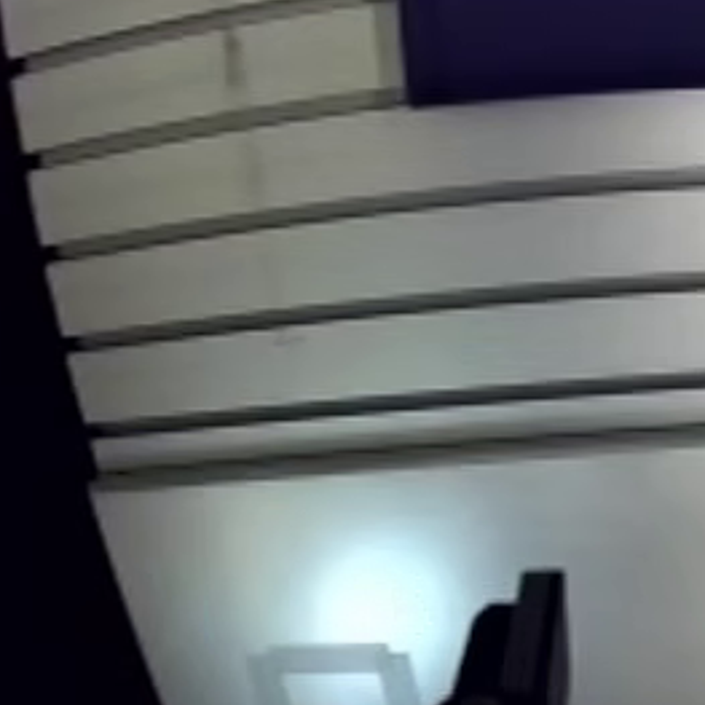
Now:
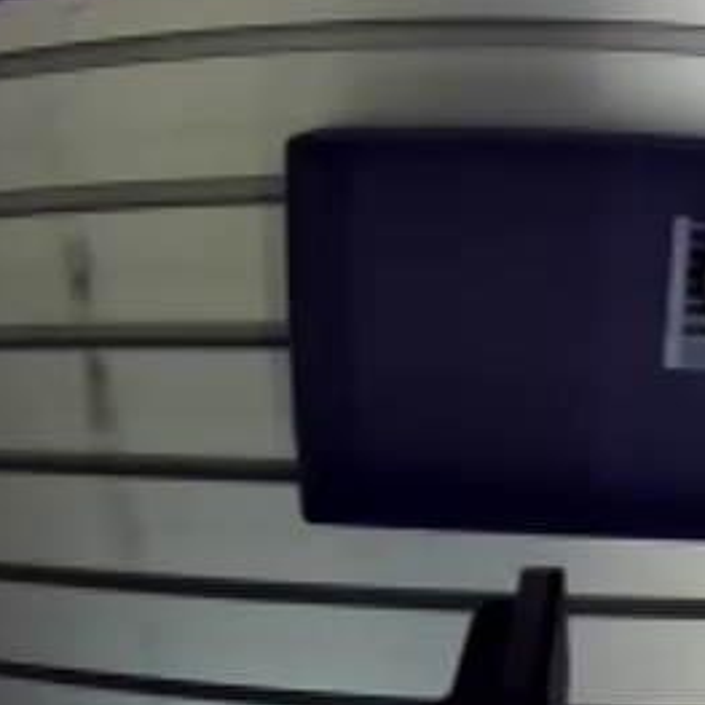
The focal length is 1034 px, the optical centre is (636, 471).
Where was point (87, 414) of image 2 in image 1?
[222, 80]
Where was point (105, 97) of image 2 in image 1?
out of view
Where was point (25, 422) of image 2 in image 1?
[169, 98]
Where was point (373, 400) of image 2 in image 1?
[457, 26]
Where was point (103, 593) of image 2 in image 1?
[232, 237]
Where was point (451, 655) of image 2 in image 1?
[528, 240]
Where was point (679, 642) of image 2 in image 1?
out of view
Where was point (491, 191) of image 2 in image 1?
out of view
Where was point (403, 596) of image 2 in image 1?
[486, 195]
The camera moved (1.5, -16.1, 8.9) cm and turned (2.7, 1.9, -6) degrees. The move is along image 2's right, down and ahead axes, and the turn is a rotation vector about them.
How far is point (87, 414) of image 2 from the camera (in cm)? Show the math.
Match in image 1: (222, 80)
Lens distortion: too large to triangulate
Estimated depth ≈ 34.0 cm
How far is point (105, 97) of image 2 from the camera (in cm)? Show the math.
Match in image 1: out of view, so can't triangulate
Estimated depth ≈ 29.6 cm
